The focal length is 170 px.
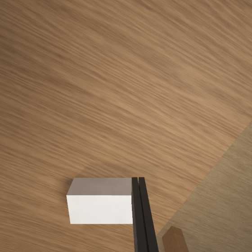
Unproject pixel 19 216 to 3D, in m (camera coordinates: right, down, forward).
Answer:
(-0.216, 0.184, 0.336)

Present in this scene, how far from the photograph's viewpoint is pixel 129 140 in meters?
0.279

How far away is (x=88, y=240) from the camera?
0.363 meters

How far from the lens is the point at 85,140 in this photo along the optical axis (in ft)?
0.911

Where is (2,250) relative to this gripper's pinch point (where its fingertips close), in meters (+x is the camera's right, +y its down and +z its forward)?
(-0.283, 0.233, 0.256)

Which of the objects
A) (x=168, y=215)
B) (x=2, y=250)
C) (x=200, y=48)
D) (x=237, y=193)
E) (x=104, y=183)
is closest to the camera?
(x=200, y=48)

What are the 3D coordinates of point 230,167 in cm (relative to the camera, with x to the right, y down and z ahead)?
(88.8, 34.8, 140.2)

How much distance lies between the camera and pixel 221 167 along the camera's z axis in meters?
1.401

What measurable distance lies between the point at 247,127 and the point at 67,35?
4.814ft

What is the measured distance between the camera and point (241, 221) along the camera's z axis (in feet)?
5.341

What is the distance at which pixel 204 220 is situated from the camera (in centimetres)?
162.0

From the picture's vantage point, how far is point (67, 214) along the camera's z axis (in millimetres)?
336

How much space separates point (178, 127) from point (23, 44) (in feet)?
0.844

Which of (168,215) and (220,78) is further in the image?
(168,215)

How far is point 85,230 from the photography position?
353 mm

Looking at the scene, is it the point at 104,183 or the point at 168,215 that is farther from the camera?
the point at 168,215

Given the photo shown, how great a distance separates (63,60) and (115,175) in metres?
0.207

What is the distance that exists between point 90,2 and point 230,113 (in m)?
0.258

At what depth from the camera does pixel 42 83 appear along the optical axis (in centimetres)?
24.5

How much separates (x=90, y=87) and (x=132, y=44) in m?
0.084

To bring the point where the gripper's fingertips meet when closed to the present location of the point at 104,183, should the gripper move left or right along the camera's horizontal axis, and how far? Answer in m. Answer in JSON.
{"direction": "left", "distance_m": 0.045}

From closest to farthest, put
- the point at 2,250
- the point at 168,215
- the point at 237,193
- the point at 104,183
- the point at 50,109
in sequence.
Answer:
the point at 50,109 < the point at 104,183 < the point at 168,215 < the point at 2,250 < the point at 237,193

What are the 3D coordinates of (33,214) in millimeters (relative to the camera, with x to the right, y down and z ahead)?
(-186, 177, 334)

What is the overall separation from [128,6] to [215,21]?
0.382 ft

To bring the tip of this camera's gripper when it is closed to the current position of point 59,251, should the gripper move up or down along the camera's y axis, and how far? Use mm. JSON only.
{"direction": "down", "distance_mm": 240}

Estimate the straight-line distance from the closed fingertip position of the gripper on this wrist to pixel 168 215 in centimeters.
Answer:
27.5
